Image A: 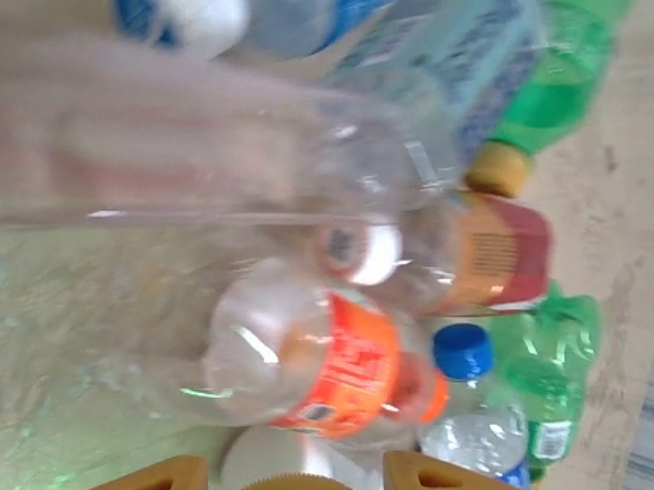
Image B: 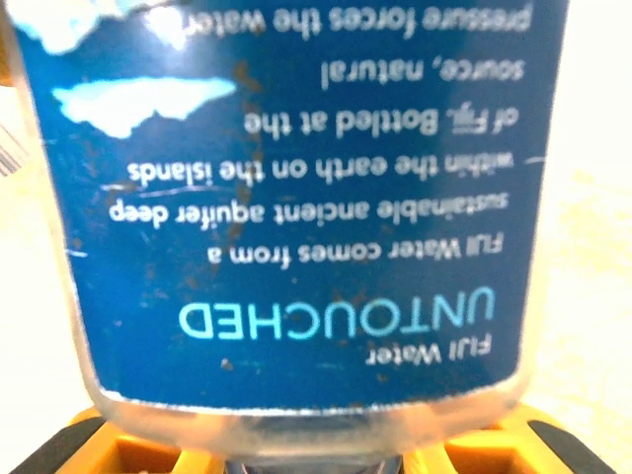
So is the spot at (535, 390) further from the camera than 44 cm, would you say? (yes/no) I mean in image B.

No.

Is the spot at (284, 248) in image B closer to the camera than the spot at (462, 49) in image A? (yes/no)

Yes.

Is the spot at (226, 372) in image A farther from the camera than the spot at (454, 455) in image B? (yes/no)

Yes.

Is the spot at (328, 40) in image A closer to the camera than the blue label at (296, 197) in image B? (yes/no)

No.

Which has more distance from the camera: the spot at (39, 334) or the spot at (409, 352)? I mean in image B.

spot at (39, 334)

